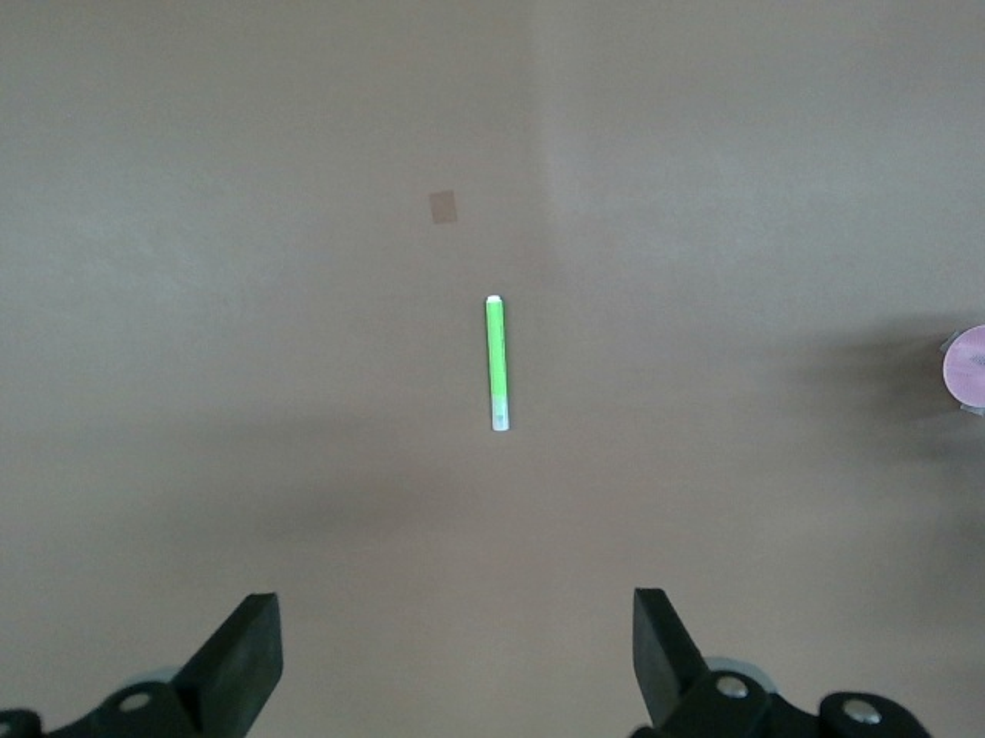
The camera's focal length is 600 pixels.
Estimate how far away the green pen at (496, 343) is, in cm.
59.1
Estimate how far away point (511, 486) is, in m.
0.605
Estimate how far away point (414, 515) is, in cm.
61.2
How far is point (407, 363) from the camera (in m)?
0.593
